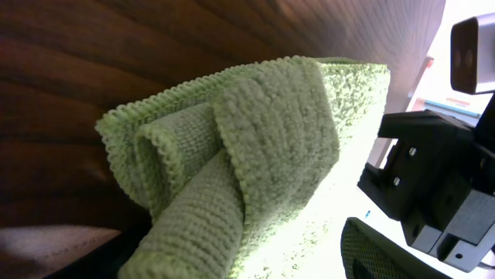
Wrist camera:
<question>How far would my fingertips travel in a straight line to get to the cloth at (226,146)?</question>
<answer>about 1.7in</answer>
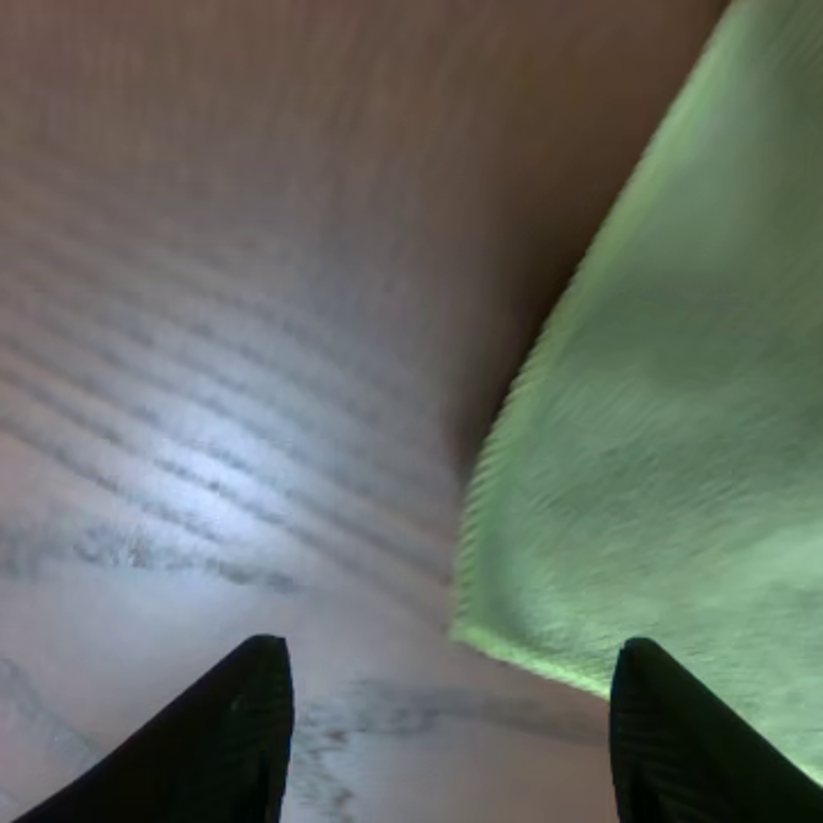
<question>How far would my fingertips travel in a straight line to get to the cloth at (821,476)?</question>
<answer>about 3.7in</answer>
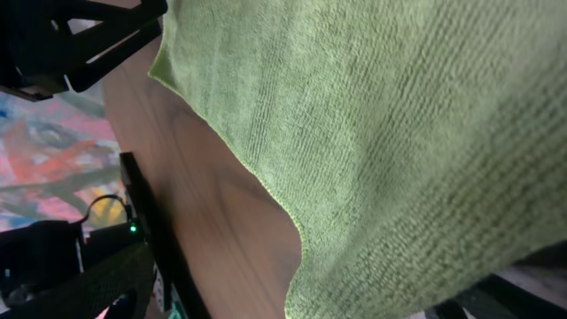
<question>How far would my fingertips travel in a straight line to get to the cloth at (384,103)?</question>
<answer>about 2.6in</answer>
